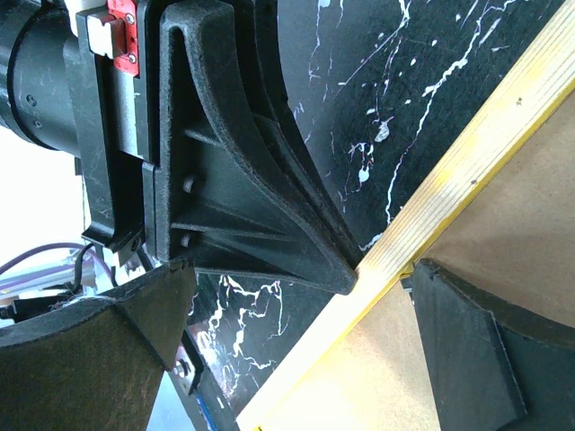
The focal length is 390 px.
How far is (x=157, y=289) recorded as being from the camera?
117 millimetres

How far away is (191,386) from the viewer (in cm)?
43.1

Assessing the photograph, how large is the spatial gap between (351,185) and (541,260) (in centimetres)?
9.0

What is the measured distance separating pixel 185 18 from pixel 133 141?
4.4 centimetres

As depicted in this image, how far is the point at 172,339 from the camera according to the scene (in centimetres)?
12.8

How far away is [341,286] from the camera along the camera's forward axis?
0.16 m

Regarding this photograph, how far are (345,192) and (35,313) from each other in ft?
1.12

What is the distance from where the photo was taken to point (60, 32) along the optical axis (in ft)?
0.43

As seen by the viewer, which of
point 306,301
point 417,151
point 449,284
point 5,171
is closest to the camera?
point 449,284

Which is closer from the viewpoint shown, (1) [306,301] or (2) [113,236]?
(2) [113,236]

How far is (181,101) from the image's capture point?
11.8 centimetres

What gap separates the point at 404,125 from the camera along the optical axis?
154 mm

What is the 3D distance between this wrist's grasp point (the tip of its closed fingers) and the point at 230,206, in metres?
0.04

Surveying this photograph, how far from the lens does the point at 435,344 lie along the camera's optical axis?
11.5cm

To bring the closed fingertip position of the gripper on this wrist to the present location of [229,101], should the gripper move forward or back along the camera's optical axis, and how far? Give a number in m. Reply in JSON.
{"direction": "back", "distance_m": 0.030}

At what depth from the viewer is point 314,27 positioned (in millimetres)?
183

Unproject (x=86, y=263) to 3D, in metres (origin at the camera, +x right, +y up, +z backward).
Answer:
(-0.234, -0.056, -0.474)

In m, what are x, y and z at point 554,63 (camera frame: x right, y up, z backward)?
(0.070, 0.040, -0.095)

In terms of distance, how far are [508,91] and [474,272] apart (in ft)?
0.20

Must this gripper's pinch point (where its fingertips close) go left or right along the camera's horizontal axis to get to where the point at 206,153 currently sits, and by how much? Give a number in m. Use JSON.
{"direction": "left", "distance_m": 0.032}

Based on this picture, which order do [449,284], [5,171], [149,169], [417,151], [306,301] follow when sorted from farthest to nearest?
[5,171] → [306,301] → [417,151] → [149,169] → [449,284]

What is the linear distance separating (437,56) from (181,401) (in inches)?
19.19

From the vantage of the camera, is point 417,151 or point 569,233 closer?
point 569,233

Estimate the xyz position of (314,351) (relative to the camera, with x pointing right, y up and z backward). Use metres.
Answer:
(0.014, -0.073, -0.207)

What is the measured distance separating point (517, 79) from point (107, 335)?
12.3 centimetres

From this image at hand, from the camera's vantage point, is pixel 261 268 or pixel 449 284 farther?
pixel 261 268

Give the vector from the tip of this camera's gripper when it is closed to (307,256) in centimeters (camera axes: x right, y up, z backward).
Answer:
(0.3, 0.3, -0.7)
